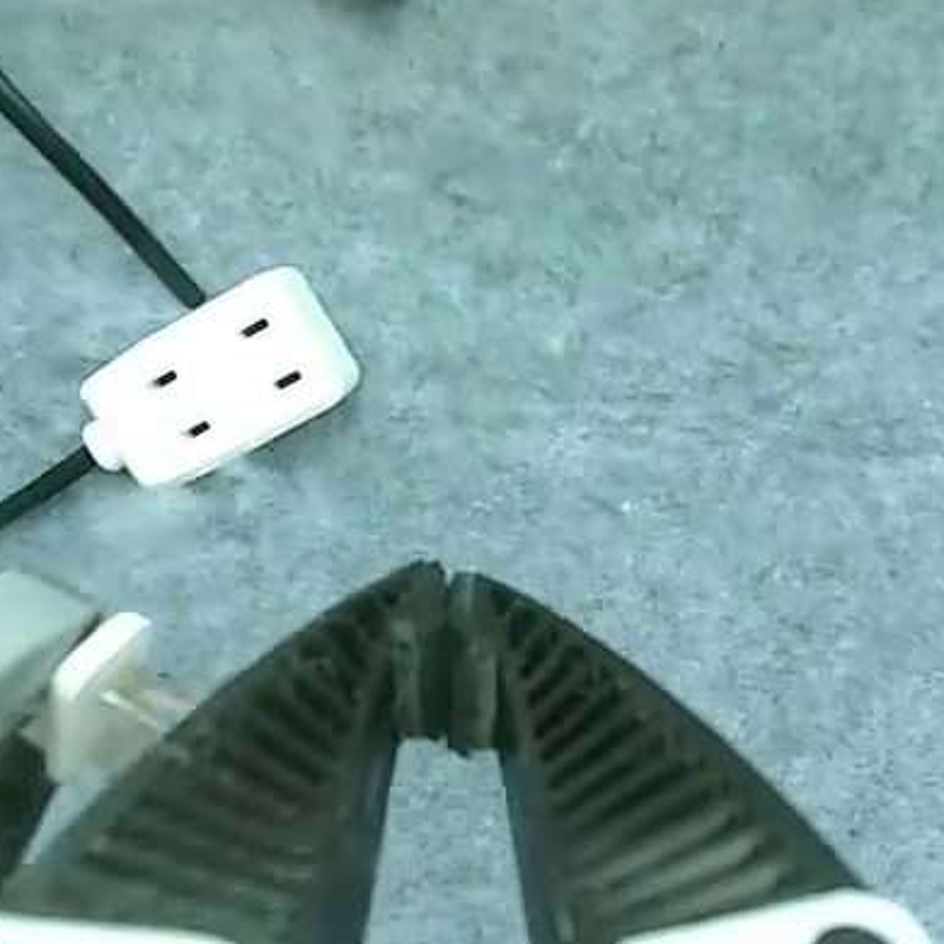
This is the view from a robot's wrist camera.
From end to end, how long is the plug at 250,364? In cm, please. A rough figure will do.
6 centimetres
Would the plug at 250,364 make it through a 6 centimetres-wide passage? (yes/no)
yes
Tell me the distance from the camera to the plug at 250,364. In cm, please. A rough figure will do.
21 centimetres
